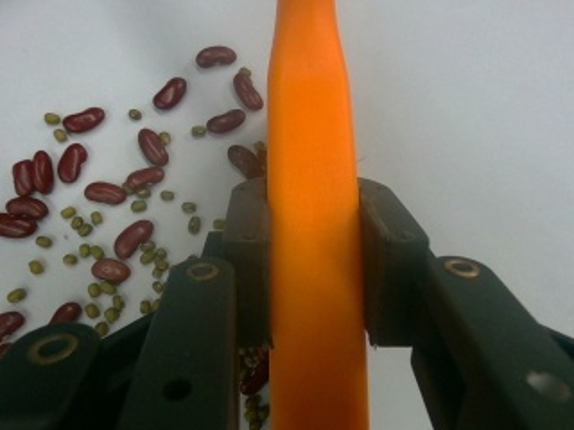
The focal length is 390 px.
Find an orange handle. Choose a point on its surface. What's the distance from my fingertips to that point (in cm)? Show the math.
Where the fingertips would meet: pixel (310, 237), depth ≈ 11.2 cm
Orange handle: pixel (318, 361), depth ≈ 8.2 cm
Ahead = object depth − fingertip depth = 8.2 − 11.2 = -3.0 cm
Right of the fingertips ≈ -0.1 cm
Down from the fingertips ≈ 2.4 cm
Total distance = √(ahead² + right² + down²) = √((-3.0)² + (-0.1)² + 2.4²) = 3.8 cm
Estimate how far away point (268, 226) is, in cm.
8.1
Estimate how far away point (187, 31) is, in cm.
17.0
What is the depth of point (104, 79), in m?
0.158
